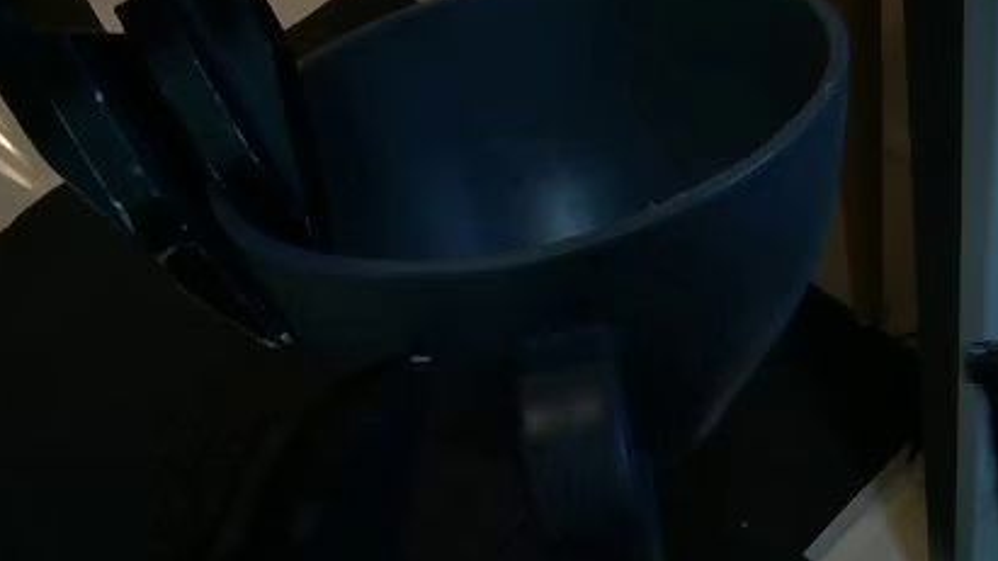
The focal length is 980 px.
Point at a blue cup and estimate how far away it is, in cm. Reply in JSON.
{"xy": [569, 202], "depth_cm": 19.2}
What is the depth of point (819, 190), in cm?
12.8
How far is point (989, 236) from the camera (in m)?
0.341
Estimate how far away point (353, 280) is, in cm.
11.1
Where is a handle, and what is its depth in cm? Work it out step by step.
Position in the image: (579, 445)
Endpoints: (524, 475), (636, 451)
Size in pixels = √((636 − 524)² + (475 − 451)²) = 115 px
Physical size ≈ 1.1 cm
Distance from the camera = focal length × physical size ÷ size in pixels = 980 × 1.1 ÷ 115 = 9.4 cm
